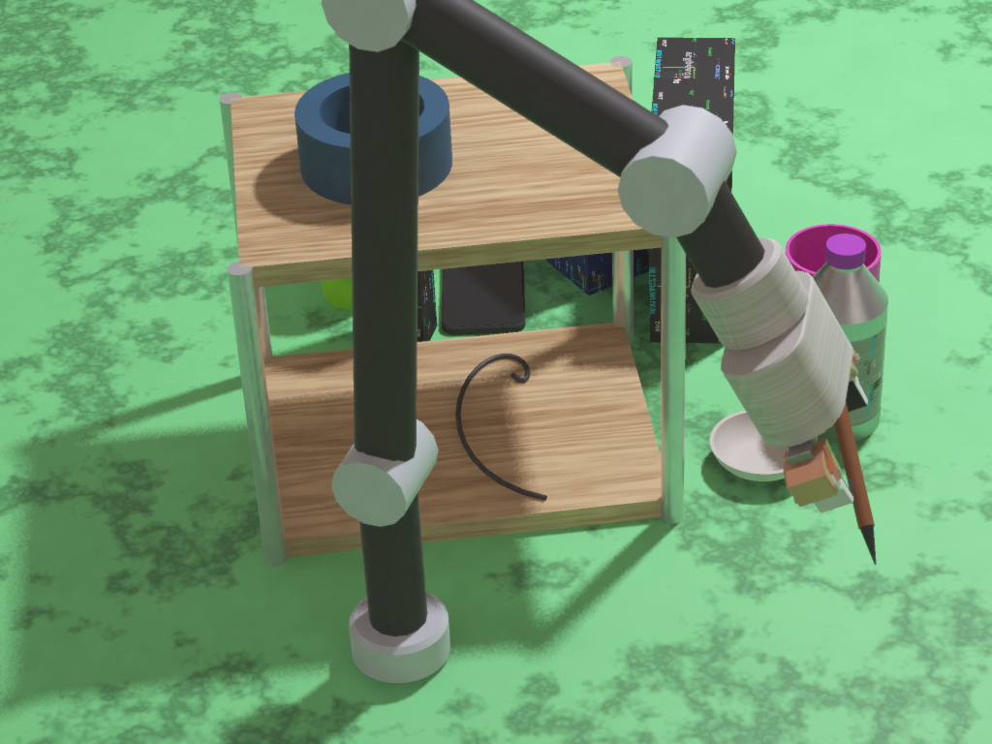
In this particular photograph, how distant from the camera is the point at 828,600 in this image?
174.7cm

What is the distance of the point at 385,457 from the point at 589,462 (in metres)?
0.31

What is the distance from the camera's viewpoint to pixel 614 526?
182.3 centimetres

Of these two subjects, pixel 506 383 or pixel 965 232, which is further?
pixel 965 232

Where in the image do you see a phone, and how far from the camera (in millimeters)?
(483,298), 2059 millimeters

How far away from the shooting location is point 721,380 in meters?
1.97

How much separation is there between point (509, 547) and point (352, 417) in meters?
0.19

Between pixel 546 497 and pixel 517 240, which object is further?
pixel 546 497

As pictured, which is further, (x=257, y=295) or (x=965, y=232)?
(x=965, y=232)

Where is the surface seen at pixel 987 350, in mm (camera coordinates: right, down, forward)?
(407, -18, 1984)

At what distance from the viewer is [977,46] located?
2.39 metres

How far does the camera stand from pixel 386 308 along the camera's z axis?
4.959 feet

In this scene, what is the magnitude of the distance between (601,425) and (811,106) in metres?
0.56

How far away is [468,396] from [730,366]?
1.803 ft

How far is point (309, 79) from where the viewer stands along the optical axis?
7.848ft

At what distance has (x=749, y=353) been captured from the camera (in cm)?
140.9

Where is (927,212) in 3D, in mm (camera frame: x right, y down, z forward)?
(388, -143, 2154)

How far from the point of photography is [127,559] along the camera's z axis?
1.81 meters
